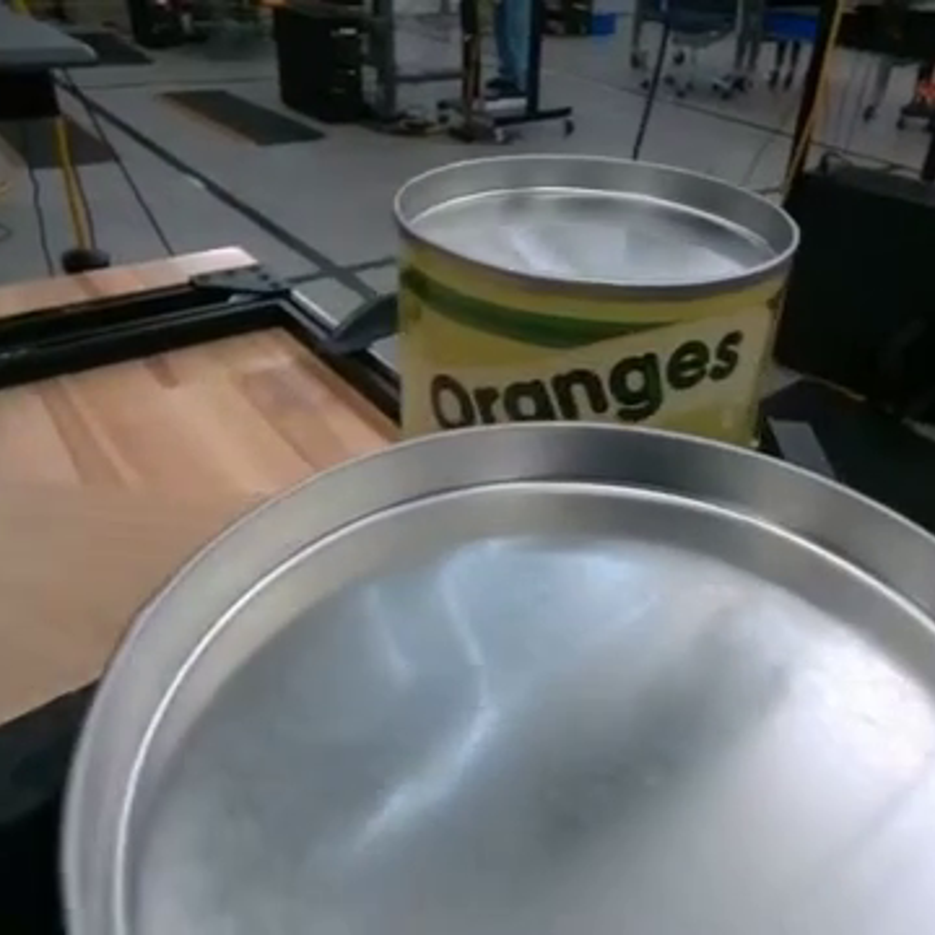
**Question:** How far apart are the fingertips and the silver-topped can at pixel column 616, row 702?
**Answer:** The gap is 0.03 metres.

